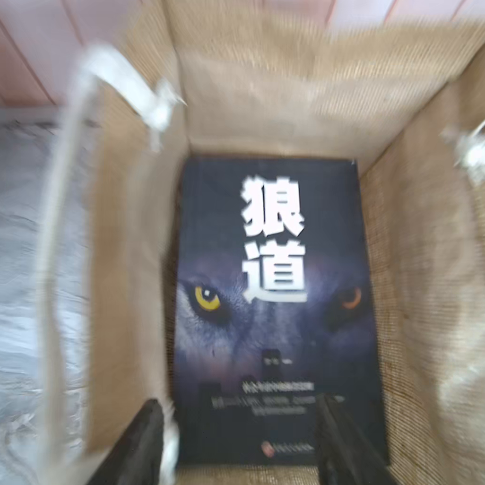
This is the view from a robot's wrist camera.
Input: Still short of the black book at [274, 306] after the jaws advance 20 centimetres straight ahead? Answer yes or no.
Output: no
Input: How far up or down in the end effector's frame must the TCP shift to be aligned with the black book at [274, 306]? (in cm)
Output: down: 6.9 centimetres
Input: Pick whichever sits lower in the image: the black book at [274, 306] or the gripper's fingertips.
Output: the gripper's fingertips
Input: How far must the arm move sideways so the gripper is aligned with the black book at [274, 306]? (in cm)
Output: right: 2.6 centimetres
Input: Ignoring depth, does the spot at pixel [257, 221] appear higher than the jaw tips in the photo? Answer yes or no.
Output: yes
